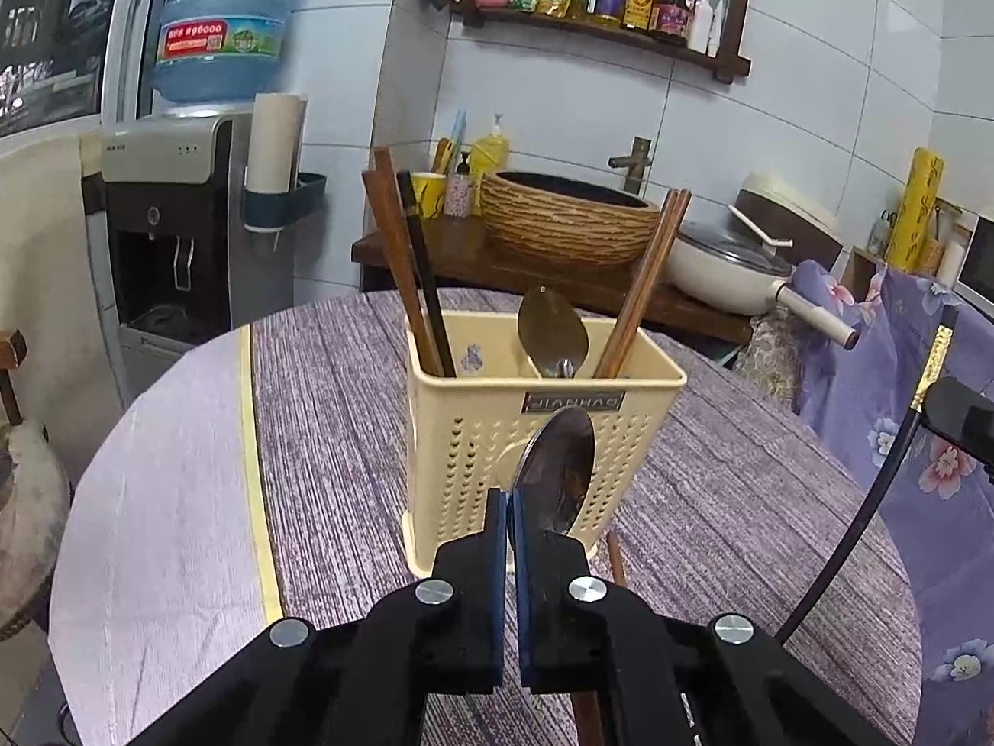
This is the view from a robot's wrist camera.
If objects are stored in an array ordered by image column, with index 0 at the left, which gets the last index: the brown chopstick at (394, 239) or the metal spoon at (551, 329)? the metal spoon
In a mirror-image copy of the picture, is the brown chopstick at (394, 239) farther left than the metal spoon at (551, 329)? no
